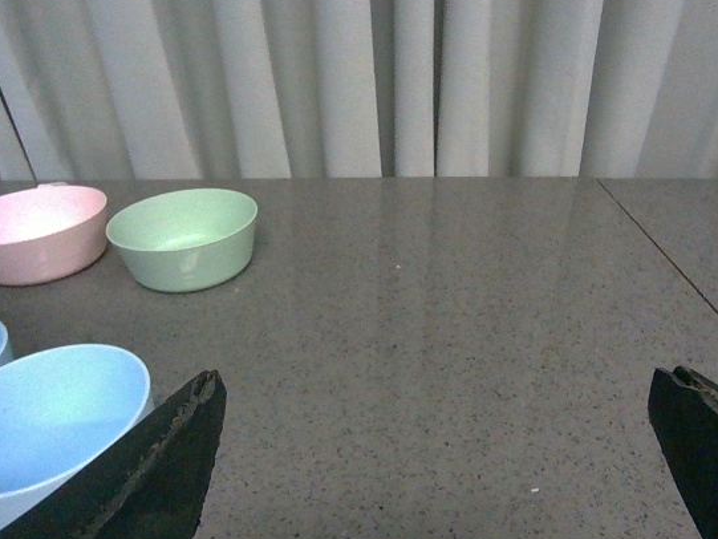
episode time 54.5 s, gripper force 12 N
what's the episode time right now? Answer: The episode time is 54.5 s.
What's the depth to the point at (256, 525), in centimetres? Reply in plain English. Answer: Around 24.5 cm.
Relative to the camera, is the point at (617, 369) nearer than the white curtain @ (380, 57)? (Y/N) Answer: Y.
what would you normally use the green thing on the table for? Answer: It's a bowl, normally used for holding or serving food.
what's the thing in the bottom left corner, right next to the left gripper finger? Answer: a light blue bowl
From where the camera stands, is the point at (704, 522) or the point at (575, 364) closer? Reply in plain English. Answer: The point at (704, 522) is in front.
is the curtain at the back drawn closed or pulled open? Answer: drawn closed
Could you work out the distance between the point at (538, 312) and the white curtain @ (380, 57), in centimetres? Reply in plain English. Answer: 34.6 cm
